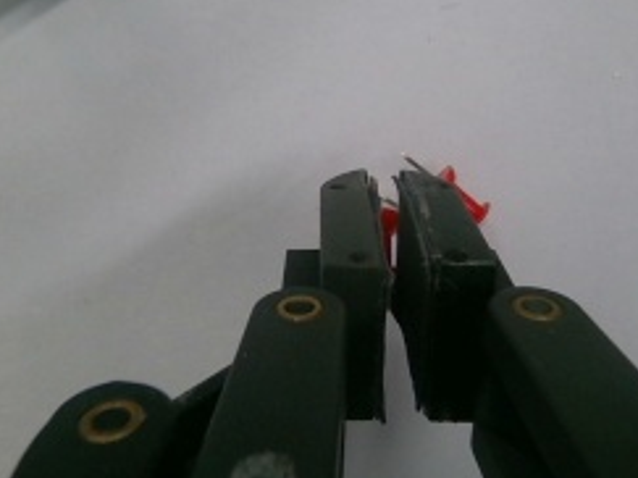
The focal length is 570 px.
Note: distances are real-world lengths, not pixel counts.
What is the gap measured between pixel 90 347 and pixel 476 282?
0.251ft

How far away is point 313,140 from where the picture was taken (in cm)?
12.9

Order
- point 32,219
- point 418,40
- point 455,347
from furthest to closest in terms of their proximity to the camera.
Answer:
point 418,40 → point 32,219 → point 455,347

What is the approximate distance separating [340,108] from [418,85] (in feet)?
0.069

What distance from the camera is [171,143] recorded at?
12.4cm

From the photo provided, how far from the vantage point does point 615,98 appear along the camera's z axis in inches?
5.67

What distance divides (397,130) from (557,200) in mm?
42

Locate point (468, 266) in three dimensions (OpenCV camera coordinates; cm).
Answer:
(2.0, 0.4, 7.7)

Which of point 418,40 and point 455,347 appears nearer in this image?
point 455,347

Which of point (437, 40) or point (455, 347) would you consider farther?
point (437, 40)

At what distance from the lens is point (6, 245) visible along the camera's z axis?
11.4 cm

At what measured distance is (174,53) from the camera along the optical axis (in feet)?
0.421

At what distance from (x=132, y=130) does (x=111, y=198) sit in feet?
0.052

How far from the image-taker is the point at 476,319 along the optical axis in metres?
0.079

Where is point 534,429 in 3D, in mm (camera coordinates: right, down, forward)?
(23, 20, 61)

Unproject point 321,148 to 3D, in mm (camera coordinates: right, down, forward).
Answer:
(1, -21, 129)

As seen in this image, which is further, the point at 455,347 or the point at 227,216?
the point at 227,216

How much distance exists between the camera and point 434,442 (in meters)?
0.119

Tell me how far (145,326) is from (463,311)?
66mm

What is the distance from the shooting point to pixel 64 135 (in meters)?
0.121

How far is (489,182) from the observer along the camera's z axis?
134 millimetres

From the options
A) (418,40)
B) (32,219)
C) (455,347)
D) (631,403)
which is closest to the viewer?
(631,403)

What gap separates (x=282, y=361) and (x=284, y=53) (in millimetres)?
90
